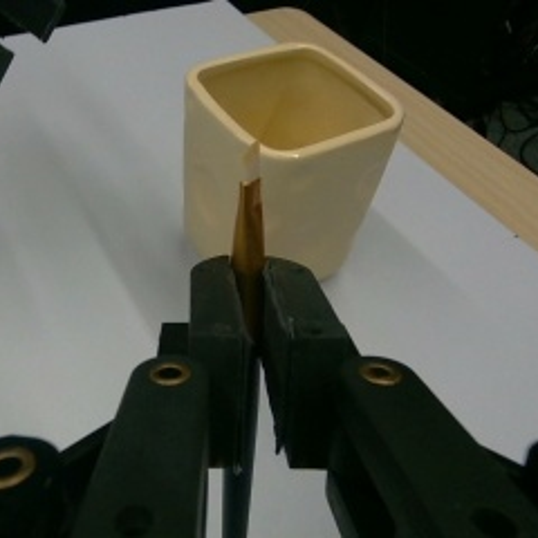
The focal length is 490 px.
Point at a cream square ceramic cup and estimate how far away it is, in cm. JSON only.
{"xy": [281, 95], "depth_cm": 27.0}
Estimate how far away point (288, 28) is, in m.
0.546
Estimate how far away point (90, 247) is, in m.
0.303
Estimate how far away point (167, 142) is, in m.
0.373
